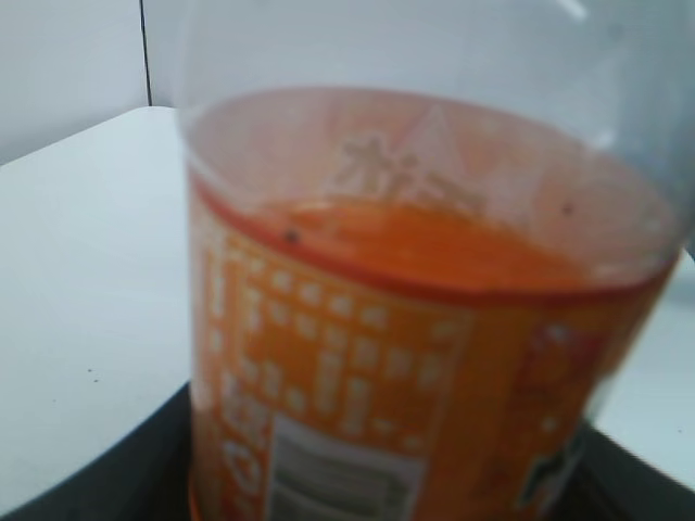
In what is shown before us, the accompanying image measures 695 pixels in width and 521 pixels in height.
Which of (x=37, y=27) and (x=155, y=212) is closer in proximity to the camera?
(x=155, y=212)

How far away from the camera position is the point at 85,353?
0.900 ft

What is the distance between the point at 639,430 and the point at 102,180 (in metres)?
0.44

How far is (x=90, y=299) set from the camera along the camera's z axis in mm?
317

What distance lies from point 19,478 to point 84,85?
516 millimetres

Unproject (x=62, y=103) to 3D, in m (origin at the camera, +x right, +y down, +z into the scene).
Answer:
(-0.309, -0.151, 0.584)

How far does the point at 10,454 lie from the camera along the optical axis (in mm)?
213

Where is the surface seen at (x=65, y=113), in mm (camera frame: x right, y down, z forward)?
(-310, -142, 592)

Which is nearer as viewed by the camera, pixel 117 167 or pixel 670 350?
pixel 670 350

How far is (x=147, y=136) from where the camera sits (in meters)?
0.59

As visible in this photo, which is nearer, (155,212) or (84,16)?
(155,212)

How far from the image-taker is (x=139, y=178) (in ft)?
1.60

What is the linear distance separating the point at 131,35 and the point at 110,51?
4.6cm

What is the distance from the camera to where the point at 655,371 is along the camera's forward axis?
30.1cm

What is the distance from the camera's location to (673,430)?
26.2 cm

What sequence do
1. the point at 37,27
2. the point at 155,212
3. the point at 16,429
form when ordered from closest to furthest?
the point at 16,429
the point at 155,212
the point at 37,27

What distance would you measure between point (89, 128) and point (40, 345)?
40.6 centimetres

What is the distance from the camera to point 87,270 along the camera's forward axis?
13.55 inches

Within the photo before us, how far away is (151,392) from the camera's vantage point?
10.00 inches

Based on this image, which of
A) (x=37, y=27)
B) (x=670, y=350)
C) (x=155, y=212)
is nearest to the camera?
(x=670, y=350)

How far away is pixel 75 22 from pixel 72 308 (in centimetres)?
41.0

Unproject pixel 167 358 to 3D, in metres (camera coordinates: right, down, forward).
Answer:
(-0.092, 0.060, 0.276)

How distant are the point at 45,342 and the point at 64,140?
1.158 feet
